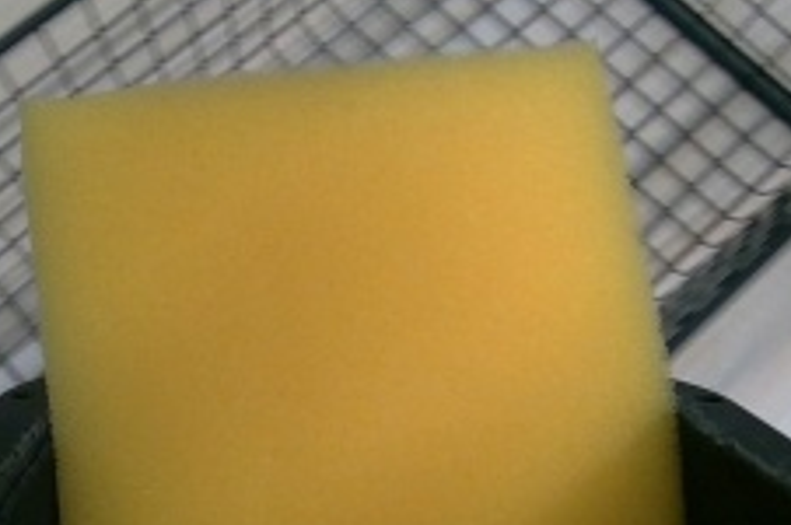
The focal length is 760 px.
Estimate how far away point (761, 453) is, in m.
0.074
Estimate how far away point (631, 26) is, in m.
0.253
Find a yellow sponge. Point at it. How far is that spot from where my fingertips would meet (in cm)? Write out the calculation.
Where the fingertips would meet: pixel (352, 418), depth ≈ 11.4 cm
Yellow sponge: pixel (351, 439), depth ≈ 7.8 cm
Forward = object depth - fingertip depth = 7.8 - 11.4 = -3.6 cm
Right of the fingertips ≈ -0.3 cm
Down from the fingertips ≈ 0.0 cm
Total distance = √(forward² + right² + down²) = √((-3.6)² + (-0.3)² + 0.0²) = 3.6 cm
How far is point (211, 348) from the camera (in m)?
0.079
